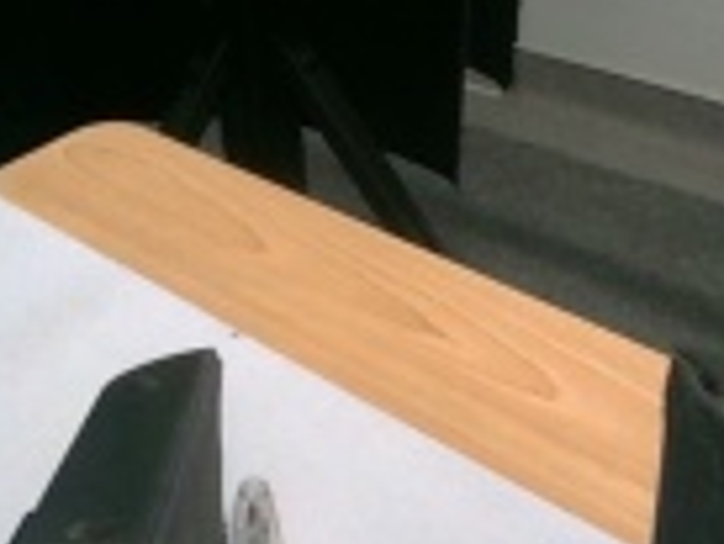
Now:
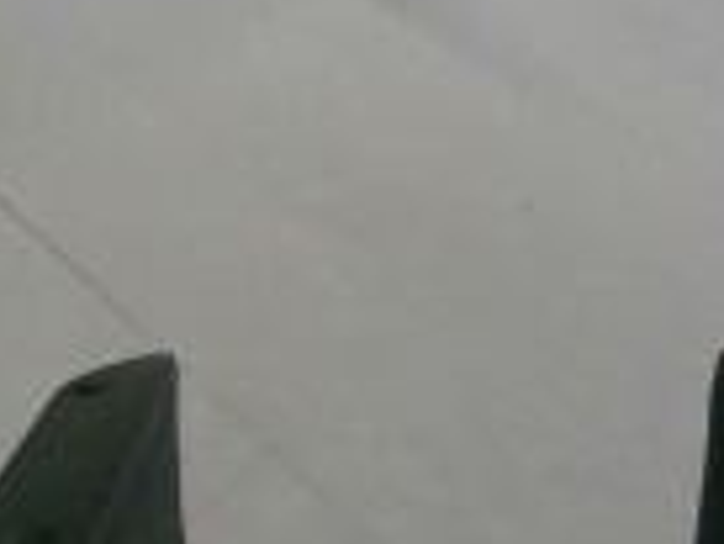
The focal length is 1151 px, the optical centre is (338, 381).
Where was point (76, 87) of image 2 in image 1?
out of view
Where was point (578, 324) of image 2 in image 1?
out of view
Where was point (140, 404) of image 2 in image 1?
on the gripper
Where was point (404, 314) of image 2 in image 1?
out of view
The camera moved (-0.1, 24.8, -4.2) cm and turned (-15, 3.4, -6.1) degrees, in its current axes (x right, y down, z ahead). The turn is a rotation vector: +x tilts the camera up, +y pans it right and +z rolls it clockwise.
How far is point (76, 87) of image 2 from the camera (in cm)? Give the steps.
In image 1: out of view, so can't triangulate
Estimated depth ≈ 19.5 cm
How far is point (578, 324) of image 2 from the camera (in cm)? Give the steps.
In image 1: out of view, so can't triangulate
Estimated depth ≈ 17.2 cm
